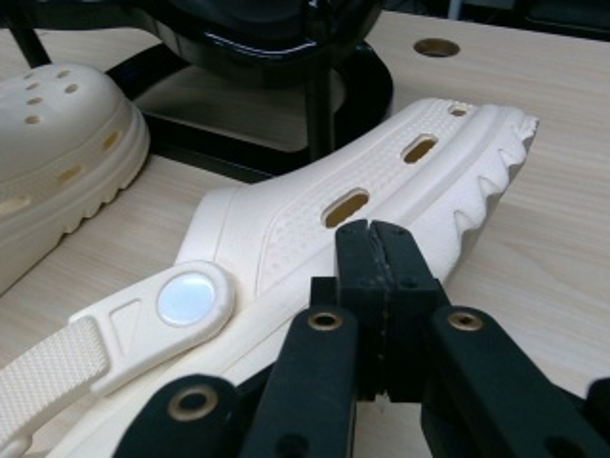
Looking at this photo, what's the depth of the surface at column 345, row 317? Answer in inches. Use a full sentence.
The distance from the camera to the surface at column 345, row 317 is 2.9in.
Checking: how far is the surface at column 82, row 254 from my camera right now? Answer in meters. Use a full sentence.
In this image, the depth of the surface at column 82, row 254 is roughly 0.263m.
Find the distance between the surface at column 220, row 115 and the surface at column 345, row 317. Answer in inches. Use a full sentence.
The distance separating the surface at column 220, row 115 and the surface at column 345, row 317 is roughly 12.7in.
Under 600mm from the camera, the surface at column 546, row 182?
yes
